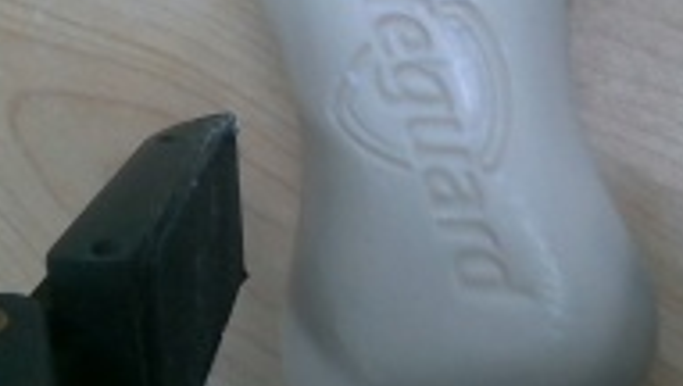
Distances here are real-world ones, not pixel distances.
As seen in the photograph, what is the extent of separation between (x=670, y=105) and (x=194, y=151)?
0.077m

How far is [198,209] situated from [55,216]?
0.064 metres

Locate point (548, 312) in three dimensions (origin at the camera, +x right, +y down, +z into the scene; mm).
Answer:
(26, 15, 95)

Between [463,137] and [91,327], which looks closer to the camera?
[91,327]

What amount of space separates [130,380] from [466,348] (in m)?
0.042

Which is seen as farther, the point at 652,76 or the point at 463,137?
the point at 652,76

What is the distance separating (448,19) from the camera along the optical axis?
0.319 ft

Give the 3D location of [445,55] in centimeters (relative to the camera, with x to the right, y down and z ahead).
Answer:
(1.3, -1.8, 9.7)

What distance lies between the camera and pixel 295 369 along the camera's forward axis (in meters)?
0.108

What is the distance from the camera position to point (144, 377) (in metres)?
0.071

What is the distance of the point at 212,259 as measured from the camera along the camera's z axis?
0.292ft

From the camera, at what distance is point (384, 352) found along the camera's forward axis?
0.323 ft

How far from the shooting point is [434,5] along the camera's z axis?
98 millimetres

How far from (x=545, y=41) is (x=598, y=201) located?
0.87 inches

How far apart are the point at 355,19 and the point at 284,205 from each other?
0.137 ft

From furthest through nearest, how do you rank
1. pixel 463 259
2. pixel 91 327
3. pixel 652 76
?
pixel 652 76
pixel 463 259
pixel 91 327

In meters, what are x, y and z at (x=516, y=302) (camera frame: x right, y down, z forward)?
(0.022, 0.013, 0.095)

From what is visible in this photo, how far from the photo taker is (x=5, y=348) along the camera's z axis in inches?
2.57

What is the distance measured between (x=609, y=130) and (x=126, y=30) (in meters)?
0.084

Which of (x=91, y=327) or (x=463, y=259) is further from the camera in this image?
(x=463, y=259)

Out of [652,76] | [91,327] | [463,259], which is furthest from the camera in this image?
[652,76]

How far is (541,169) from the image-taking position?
96 mm

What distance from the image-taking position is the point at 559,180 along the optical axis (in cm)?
9.6
